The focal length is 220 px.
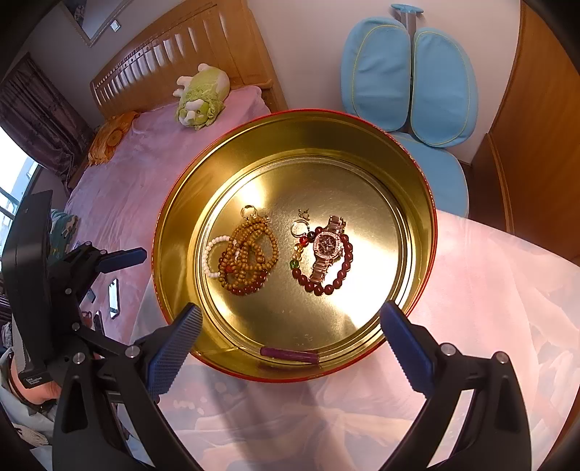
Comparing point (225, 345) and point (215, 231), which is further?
point (215, 231)

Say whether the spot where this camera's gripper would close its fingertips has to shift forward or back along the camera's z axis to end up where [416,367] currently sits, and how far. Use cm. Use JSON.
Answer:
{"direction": "back", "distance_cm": 6.2}

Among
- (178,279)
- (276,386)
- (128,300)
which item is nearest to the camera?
(276,386)

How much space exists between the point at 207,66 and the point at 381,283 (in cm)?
102.9

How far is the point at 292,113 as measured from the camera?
0.721 feet

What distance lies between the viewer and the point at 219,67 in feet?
2.419

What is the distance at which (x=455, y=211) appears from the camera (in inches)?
19.48

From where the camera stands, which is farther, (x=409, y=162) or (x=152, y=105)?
(x=152, y=105)

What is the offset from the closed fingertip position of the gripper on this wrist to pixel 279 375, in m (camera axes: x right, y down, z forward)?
(-0.012, 0.061, 0.010)

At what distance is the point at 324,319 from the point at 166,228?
191 millimetres

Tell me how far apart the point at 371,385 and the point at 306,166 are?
0.883 ft

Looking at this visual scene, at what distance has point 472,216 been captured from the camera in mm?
821

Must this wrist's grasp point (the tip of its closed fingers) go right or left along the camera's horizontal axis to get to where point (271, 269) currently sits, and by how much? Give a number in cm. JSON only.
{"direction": "left", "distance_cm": 2.5}

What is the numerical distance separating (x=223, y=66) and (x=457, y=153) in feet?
4.087

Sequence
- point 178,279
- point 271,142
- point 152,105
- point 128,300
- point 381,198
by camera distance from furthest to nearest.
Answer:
1. point 152,105
2. point 128,300
3. point 271,142
4. point 381,198
5. point 178,279

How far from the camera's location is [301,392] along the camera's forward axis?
18.4 cm

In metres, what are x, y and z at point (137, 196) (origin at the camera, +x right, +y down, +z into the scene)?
(-0.650, -0.183, 0.741)

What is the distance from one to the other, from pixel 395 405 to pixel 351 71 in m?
0.713

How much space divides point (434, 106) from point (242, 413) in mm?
799

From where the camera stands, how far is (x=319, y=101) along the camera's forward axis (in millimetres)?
961

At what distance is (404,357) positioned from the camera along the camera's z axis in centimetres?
7.8

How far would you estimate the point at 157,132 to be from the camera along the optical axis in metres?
0.908

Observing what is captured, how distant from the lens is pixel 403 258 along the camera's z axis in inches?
8.09

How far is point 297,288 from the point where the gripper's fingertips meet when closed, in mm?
96

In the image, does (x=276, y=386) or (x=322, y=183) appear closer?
(x=276, y=386)

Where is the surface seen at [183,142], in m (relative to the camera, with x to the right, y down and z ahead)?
(-0.460, -0.410, 0.776)

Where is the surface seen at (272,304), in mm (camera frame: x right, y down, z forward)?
(-22, 67, 224)
